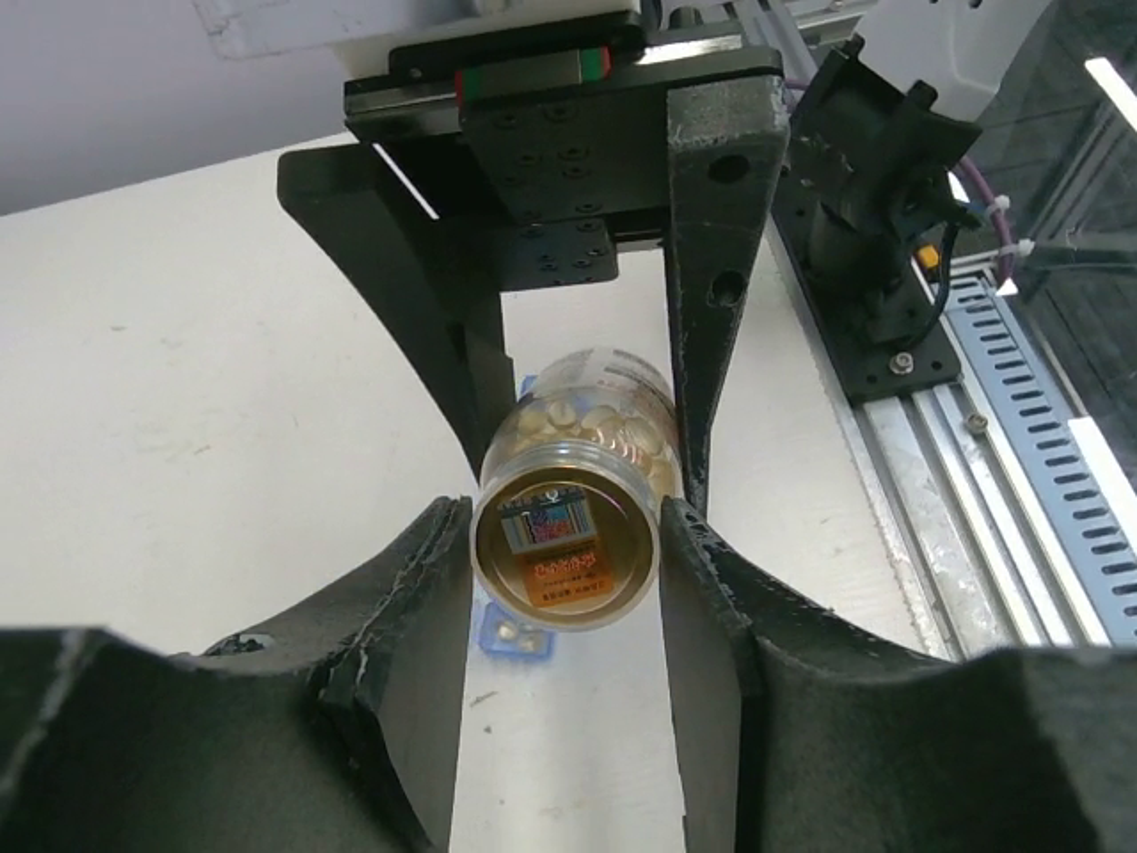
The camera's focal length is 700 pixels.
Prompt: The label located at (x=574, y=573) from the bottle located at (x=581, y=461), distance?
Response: 24 millimeters

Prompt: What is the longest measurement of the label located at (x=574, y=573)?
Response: 19 millimeters

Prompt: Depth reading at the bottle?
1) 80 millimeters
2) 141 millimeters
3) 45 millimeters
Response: 2)

